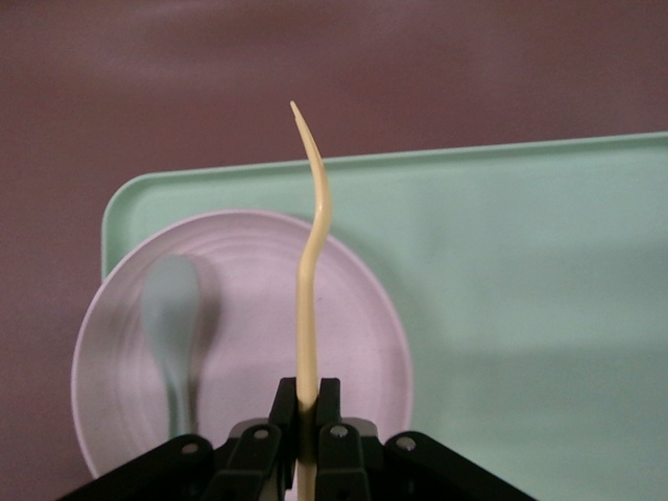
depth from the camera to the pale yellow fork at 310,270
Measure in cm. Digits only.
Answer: 16.8
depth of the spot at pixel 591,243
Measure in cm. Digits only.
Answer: 23.5
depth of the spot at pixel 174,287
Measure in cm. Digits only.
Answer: 23.6
